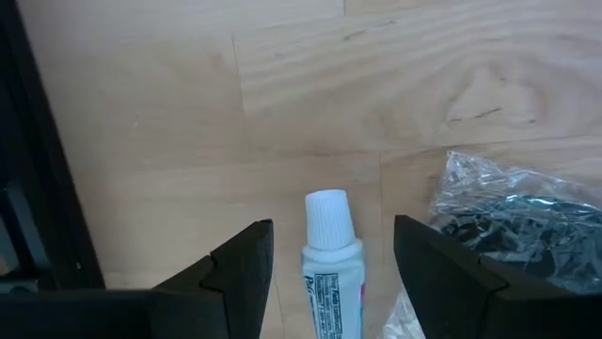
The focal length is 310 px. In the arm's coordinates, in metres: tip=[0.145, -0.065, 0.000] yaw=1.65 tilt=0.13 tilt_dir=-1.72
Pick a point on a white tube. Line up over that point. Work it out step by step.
White tube: pixel (331, 268)
Where the gripper would land: (331, 225)
Error right in the picture ≈ 0.000 m
Error up in the picture ≈ -0.010 m
Picture right, in the arm's axes = (cos(yaw), sin(yaw)) = (cos(1.65), sin(1.65)) = (-0.079, 0.997)
Picture up, in the arm's axes = (-sin(yaw), cos(yaw)) = (-0.997, -0.079)
Move = error right · picture right + error up · picture up = 0.000 · (-0.079, 0.997) + (-0.010) · (-0.997, -0.079) = (0.010, 0.001) m
Target = tip + move = (0.145, -0.065) + (0.010, 0.001) = (0.155, -0.064) m
Length of the move = √(0.010² + 0.001²) = 0.010 m
Lined up already (within 0.02 m)? 0.010 < 0.02, so yes
